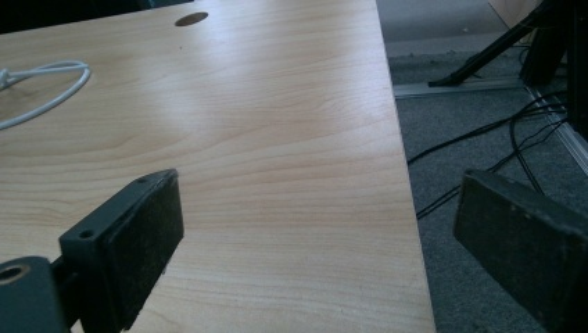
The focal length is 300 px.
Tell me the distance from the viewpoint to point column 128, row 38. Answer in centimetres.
41.7 cm

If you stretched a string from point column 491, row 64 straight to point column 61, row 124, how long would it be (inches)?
61.7 in

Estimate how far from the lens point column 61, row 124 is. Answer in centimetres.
27.8 cm

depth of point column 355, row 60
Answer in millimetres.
259 mm

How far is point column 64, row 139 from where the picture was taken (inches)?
10.1 in

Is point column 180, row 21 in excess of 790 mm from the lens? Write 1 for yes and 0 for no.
0

